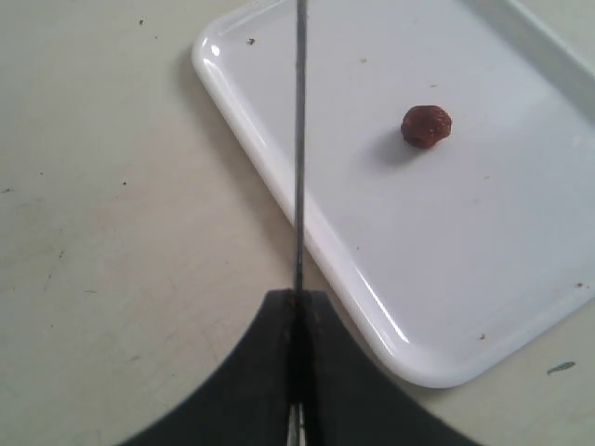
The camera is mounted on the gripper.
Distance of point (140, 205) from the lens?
26.9 cm.
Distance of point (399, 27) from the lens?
30.2 cm.
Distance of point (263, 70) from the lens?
29.9 cm.
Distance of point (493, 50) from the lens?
28.8 cm.
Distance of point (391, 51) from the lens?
29.5 cm.
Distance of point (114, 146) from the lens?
28.7 cm.
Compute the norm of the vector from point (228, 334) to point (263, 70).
16.7 cm.
